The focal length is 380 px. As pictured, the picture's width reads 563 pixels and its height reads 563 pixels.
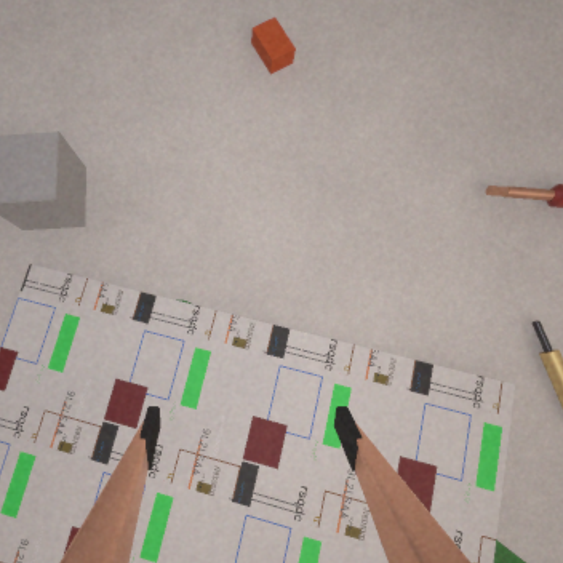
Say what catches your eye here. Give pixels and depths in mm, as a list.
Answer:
- block [272, 45]: 260 mm
- cube [35, 181]: 190 mm
- plug [562, 381]: 235 mm

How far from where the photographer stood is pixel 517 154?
0.275m

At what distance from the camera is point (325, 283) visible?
240 mm

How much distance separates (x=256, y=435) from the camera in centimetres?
21.2

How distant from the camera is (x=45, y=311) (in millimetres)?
212

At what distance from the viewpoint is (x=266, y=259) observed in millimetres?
239

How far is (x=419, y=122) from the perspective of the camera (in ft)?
0.896

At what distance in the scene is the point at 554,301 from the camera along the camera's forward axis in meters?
0.255

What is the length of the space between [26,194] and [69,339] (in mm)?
87

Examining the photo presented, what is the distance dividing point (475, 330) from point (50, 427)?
10.08 inches

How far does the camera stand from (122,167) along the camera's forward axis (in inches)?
9.52

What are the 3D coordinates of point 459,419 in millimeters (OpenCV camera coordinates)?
(96, 79, 229)

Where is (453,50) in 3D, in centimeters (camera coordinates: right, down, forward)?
(11.1, -15.4, 28.8)
